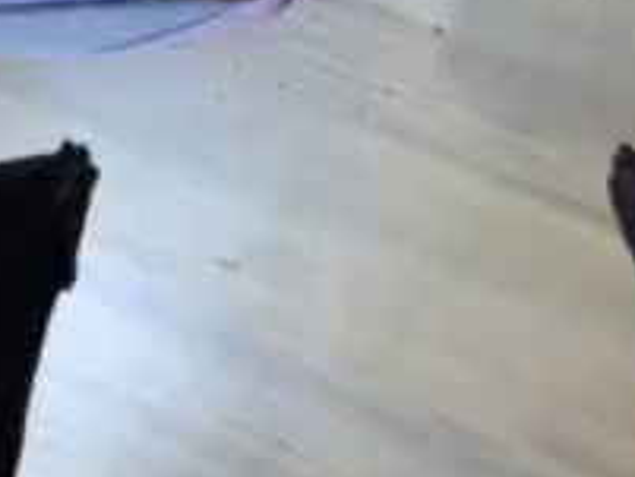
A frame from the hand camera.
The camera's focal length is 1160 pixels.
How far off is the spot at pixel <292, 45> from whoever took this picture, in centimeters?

42.0 cm from the camera.

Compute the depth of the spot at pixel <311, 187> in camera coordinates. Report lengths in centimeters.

Somewhere near 43.7 cm.

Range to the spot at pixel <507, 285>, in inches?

Roughly 16.6 in.

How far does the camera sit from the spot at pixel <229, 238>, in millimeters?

It's roughly 457 mm from the lens.

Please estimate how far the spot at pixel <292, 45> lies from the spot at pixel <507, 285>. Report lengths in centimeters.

My estimate is 11.7 cm.

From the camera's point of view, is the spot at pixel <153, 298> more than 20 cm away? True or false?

True

